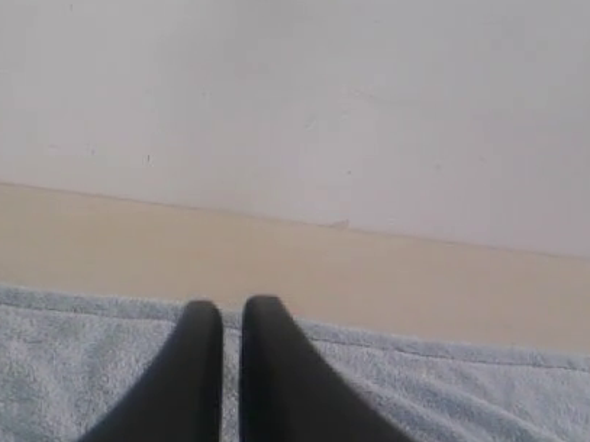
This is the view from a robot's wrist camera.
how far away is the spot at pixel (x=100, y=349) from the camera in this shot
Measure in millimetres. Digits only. 479
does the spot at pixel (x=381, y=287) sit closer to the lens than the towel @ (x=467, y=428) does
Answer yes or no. No
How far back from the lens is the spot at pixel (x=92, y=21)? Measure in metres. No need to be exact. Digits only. 0.56
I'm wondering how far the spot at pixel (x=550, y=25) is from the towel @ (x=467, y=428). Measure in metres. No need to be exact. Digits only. 0.36
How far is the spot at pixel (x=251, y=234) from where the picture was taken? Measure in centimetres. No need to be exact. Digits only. 69
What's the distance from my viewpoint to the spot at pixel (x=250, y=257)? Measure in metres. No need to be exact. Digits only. 0.65
